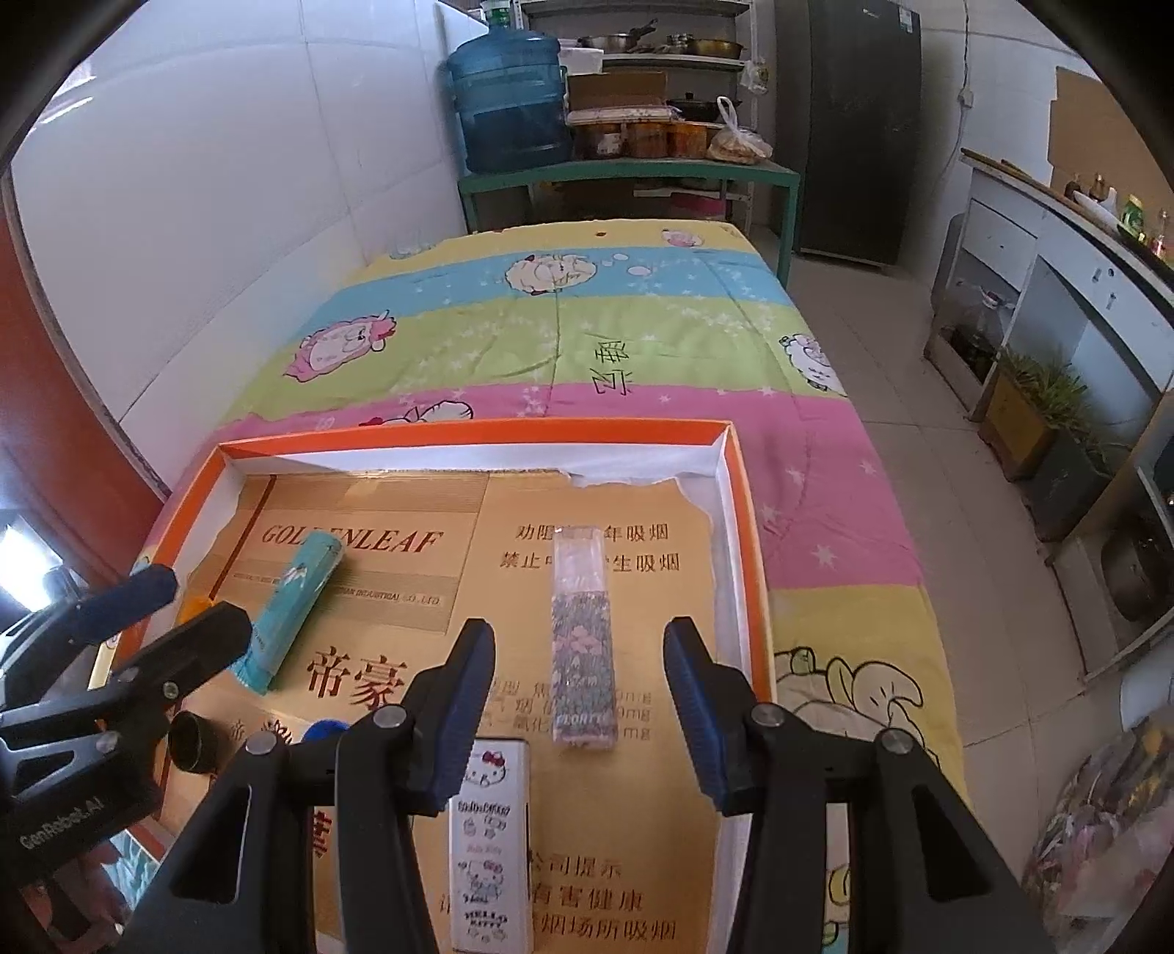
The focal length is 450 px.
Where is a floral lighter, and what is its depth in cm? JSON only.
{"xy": [583, 652], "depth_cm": 13.9}
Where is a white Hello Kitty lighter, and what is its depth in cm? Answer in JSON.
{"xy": [491, 845], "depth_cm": 10.8}
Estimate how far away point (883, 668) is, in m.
0.14
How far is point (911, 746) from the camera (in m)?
0.06
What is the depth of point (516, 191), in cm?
136.7
